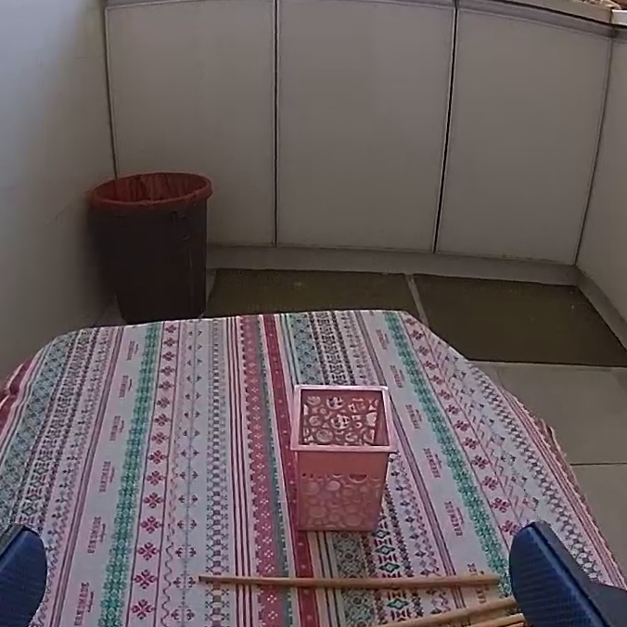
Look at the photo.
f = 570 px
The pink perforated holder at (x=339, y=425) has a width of 0.070 m.
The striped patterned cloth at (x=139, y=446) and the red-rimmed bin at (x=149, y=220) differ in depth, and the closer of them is the striped patterned cloth.
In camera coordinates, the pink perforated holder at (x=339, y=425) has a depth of 0.486 m.
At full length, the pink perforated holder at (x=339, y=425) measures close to 0.120 m.
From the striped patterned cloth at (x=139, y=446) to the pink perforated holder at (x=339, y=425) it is 0.206 m.
